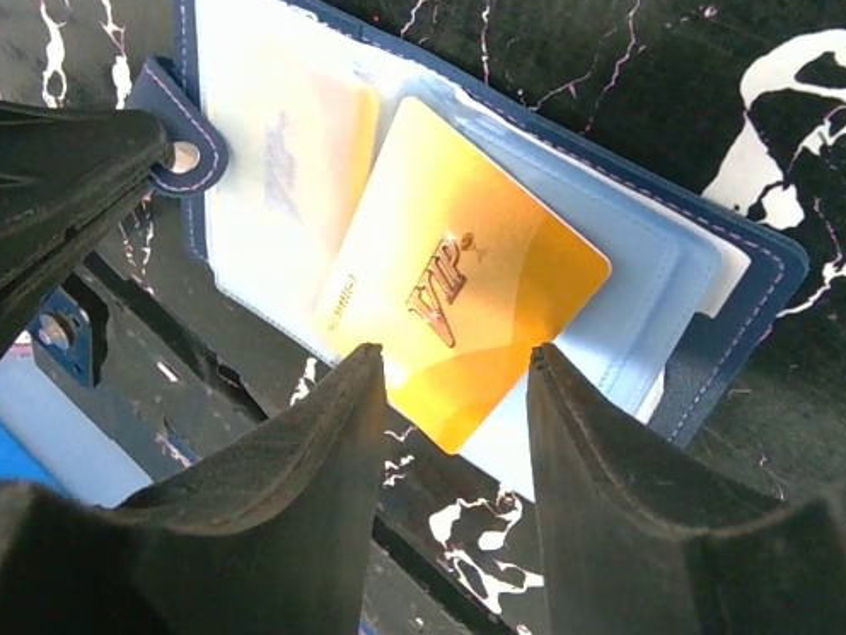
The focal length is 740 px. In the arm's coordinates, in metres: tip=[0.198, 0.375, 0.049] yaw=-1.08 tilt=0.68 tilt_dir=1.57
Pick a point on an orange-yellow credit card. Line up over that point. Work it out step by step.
Orange-yellow credit card: pixel (464, 277)
Going straight down, the gripper lands at: (487, 292)
Error right in the image ≈ -0.006 m
Error up in the image ≈ 0.002 m
Image right, in the arm's axes = (cos(yaw), sin(yaw)) = (cos(-1.08), sin(-1.08)) = (0.471, -0.882)
Image up, in the arm's axes = (-sin(yaw), cos(yaw)) = (0.882, 0.471)
Move = error right * image right + error up * image up = -0.006 * (0.471, -0.882) + 0.002 * (0.882, 0.471) = (-0.001, 0.006) m
Target = tip + move = (0.198, 0.375) + (-0.001, 0.006) = (0.197, 0.381) m
Distance to move = sqrt((-0.001)^2 + 0.006^2) = 0.006 m
Lined up before the move (within 0.02 m)? 0.006 < 0.02, so yes
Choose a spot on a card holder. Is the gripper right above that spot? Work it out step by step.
Card holder: pixel (689, 299)
Going straight down, the gripper lands at: (487, 292)
Error right in the image ≈ 0.042 m
Error up in the image ≈ 0.014 m
Image right, in the arm's axes = (cos(yaw), sin(yaw)) = (cos(-1.08), sin(-1.08)) = (0.471, -0.882)
Image up, in the arm's axes = (-sin(yaw), cos(yaw)) = (0.882, 0.471)
Move = error right * image right + error up * image up = 0.042 * (0.471, -0.882) + 0.014 * (0.882, 0.471) = (0.032, -0.030) m
Target = tip + move = (0.198, 0.375) + (0.032, -0.030) = (0.230, 0.345) m
Distance to move = sqrt(0.032^2 + (-0.030)^2) = 0.044 m
Lined up (within 0.02 m)? 0.044 >= 0.02, so no
